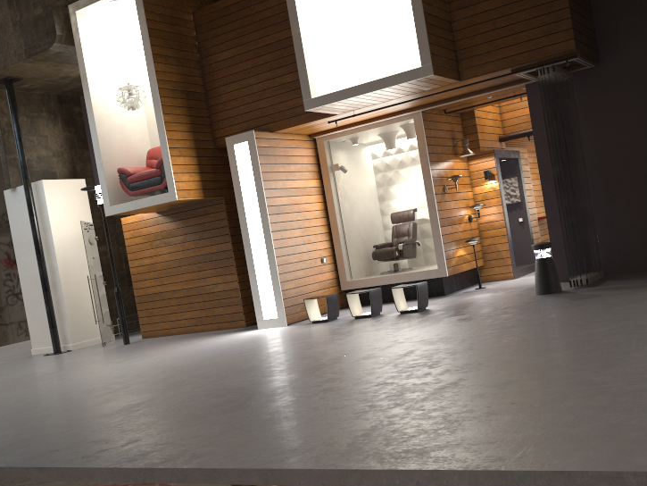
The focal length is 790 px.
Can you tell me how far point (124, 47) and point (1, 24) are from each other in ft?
6.83

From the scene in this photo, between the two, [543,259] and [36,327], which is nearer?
[543,259]

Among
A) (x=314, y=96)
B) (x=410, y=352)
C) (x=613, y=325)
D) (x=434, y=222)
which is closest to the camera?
(x=613, y=325)

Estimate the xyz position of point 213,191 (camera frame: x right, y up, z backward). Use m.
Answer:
(-1.82, 0.85, -13.15)

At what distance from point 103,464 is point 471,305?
21.9ft

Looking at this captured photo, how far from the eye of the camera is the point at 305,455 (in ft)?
14.2

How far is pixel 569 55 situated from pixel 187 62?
6087 millimetres

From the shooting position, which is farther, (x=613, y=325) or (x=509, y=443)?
(x=613, y=325)

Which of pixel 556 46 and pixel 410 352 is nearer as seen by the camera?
pixel 410 352

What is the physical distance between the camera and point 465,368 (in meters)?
6.13

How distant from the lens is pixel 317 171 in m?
13.7

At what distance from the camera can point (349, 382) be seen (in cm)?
636

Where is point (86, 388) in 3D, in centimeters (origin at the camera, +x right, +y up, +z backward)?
(-267, -163, -886)

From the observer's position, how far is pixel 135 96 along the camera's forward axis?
1403 centimetres

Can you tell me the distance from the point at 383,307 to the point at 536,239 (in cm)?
577

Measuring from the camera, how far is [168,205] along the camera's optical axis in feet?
43.3

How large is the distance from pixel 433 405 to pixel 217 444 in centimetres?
140

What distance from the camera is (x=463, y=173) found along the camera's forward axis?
1393 cm

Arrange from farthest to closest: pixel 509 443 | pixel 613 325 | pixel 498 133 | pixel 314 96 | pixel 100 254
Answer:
pixel 100 254 → pixel 498 133 → pixel 314 96 → pixel 613 325 → pixel 509 443

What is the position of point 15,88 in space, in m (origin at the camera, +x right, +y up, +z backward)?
(-5.88, 2.94, -15.29)

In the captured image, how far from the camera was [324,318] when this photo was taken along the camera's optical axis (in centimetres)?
1197

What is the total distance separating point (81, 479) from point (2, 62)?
1077 cm

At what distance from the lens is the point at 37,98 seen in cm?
1582
